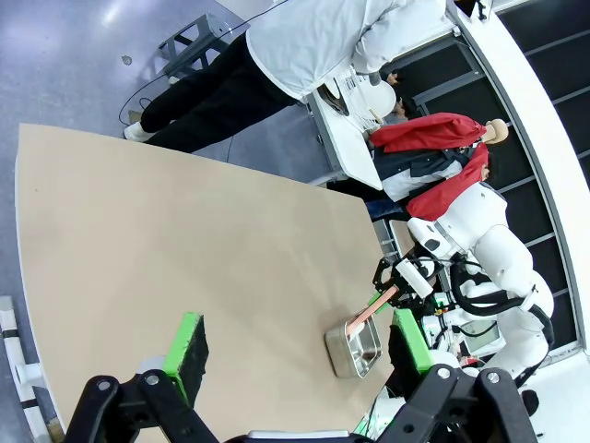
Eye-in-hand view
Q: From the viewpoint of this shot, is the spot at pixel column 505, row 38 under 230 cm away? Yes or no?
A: no
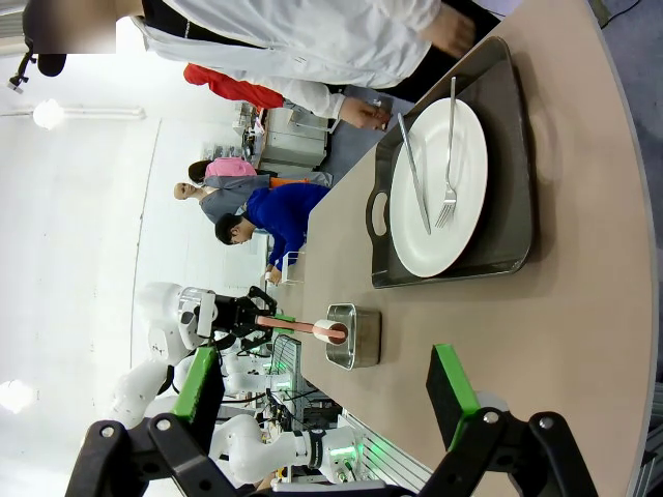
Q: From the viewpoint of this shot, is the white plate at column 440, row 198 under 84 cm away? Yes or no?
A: yes
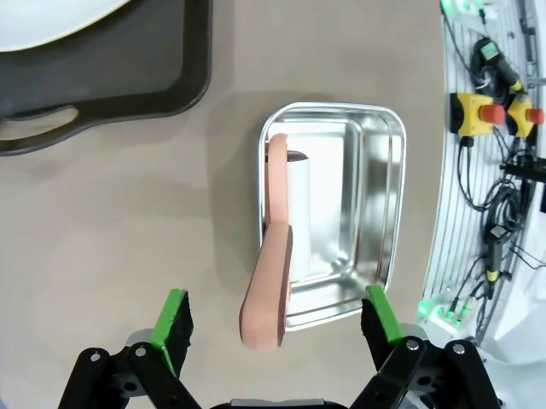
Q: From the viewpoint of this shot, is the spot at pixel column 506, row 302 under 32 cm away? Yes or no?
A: no
